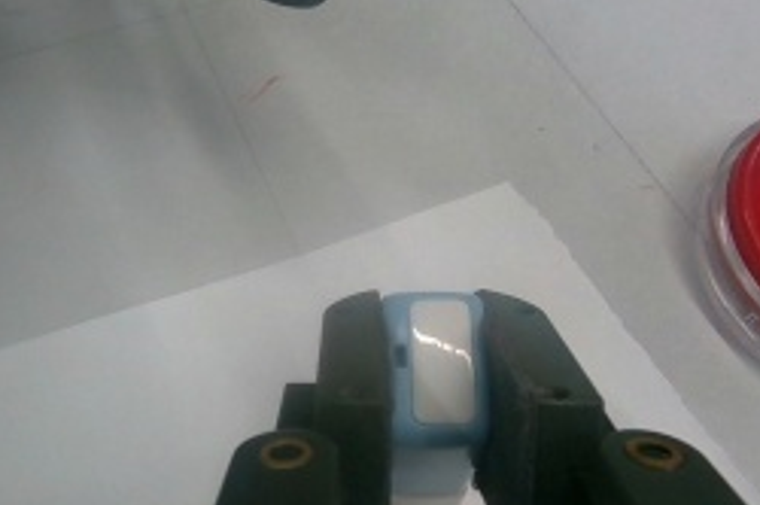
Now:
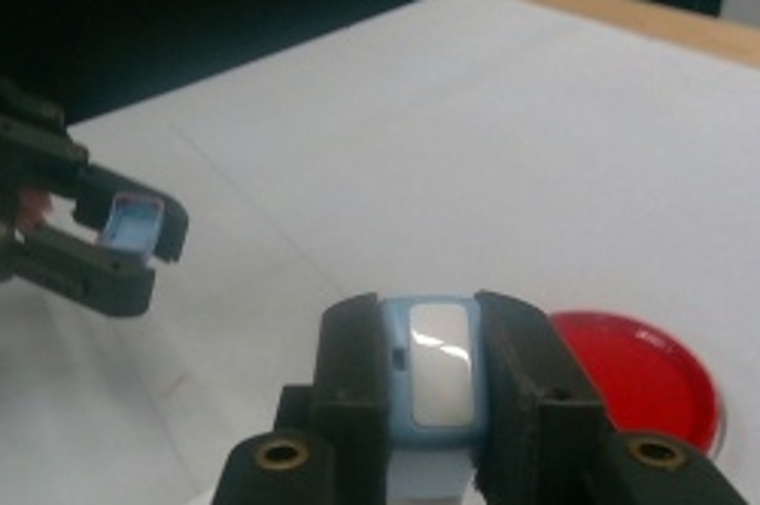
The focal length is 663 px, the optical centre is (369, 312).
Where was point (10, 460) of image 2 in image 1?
[19, 146]
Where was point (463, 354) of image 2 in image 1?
moved
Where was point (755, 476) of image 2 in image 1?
out of view
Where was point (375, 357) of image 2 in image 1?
on the gripper
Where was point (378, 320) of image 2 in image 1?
on the gripper
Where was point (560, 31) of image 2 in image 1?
out of view
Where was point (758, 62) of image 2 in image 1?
out of view
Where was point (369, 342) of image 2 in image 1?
on the gripper
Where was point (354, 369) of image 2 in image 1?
on the gripper
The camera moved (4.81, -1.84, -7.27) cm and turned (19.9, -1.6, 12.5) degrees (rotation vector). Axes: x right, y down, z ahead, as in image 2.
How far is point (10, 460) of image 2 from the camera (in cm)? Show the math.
Same point in image 1: (19, 146)
Lens distortion: small
Corrected for the turn = (19, 146) rotated by (-19.9, 1.6, -12.5) degrees = (42, 455)
Parallax in x = 42 - 10 = 32 px
Pixels from centre = 42 - 369 = -327 px
Depth = (focal length * move right - pixels from centre * move ahead) / parallax = (663 * 4.81 - (-327) * (-7.27)) / 32 = (3189.03 - 2377.29) / 32 = 811.74 / 32 = 25.4 cm
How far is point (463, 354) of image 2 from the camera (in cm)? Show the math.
Same point in image 1: it moved, so can't triangulate
Depth by eye ≈ 9.2 cm
